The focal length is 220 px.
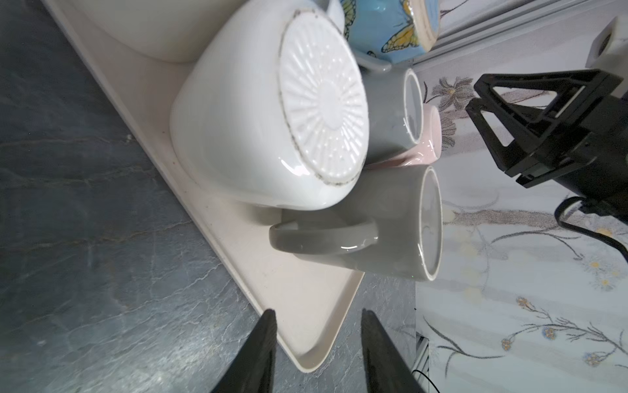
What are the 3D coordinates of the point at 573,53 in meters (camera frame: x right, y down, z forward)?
(0.504, -0.260, 0.432)

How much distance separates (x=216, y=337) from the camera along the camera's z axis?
14.6 centimetres

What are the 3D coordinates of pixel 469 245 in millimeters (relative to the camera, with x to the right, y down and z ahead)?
(371, 117, 541)

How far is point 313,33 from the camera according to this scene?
0.088 m

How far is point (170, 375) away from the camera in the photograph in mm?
124

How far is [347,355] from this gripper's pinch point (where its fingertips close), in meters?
0.233

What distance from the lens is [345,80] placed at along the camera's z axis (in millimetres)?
108

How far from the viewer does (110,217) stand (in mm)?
106

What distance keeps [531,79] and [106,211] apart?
12.53 inches

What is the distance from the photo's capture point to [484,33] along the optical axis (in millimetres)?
504

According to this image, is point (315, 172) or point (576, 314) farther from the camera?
point (576, 314)

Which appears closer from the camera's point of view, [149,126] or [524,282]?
[149,126]

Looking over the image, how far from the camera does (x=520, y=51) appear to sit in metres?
0.479

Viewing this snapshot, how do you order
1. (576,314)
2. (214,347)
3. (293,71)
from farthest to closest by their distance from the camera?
1. (576,314)
2. (214,347)
3. (293,71)

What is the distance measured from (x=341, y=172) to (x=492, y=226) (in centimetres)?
57.6

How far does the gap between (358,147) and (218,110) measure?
0.069 meters

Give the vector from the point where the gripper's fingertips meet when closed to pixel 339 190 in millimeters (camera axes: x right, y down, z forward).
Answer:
(10, -52, 10)

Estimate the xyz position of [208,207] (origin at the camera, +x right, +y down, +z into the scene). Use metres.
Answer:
(-0.071, 0.008, 0.141)

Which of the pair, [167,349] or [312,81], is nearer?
[312,81]

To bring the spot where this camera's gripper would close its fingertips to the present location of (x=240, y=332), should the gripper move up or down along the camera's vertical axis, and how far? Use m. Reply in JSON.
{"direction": "down", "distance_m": 0.044}

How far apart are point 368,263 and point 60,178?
0.156 m

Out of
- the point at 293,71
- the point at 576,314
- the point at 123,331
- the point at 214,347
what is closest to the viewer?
the point at 293,71

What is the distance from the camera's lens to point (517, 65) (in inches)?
18.98

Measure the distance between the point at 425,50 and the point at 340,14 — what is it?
9.6 centimetres

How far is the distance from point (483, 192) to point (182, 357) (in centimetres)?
62.6

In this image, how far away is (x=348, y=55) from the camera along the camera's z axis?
11.1cm

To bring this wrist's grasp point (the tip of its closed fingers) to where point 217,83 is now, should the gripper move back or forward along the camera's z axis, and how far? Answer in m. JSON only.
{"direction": "back", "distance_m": 0.019}
